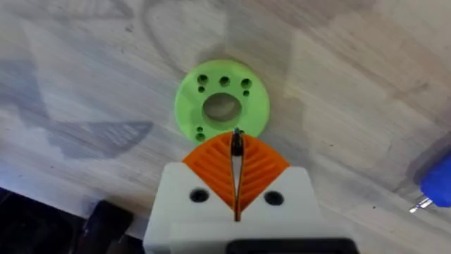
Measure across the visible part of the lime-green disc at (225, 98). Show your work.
True size ≈ 8.5 cm
Edge pixels: (175, 105), (267, 94)
Apparent size = sqrt((267 - 175)^2 + (105 - 94)^2) = 93 px
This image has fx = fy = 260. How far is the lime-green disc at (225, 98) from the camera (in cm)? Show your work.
Distance from the camera = focal length * true size / apparent size = 260 * 8.5 / 93 = 23.8 cm
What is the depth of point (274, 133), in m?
0.272
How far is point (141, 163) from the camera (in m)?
0.289
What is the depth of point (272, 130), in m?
0.271
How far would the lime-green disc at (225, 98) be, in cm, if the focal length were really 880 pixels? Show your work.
Distance from the camera = focal length * true size / apparent size = 880 * 8.5 / 93 = 80.4 cm
